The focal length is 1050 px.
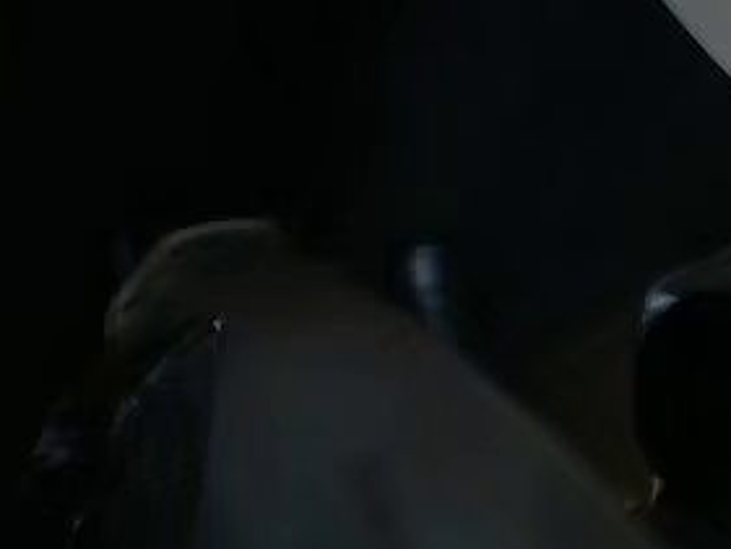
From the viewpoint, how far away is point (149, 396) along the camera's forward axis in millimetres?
93

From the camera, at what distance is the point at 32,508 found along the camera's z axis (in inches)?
3.06

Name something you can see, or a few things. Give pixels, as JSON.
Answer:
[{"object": "dark mat", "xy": [19, 48]}]

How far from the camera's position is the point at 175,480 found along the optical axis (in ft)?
0.312

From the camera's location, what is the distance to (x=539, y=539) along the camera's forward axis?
11.3 cm
